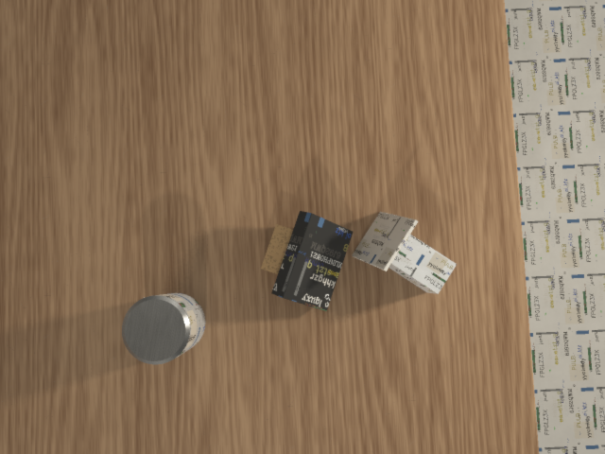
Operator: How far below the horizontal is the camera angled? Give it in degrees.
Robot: 85°
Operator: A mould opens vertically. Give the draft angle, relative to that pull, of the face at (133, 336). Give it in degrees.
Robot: 90°
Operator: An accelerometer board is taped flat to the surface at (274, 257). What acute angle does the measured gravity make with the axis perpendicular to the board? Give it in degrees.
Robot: 0°
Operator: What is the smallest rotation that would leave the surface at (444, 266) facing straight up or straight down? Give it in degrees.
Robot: 0°
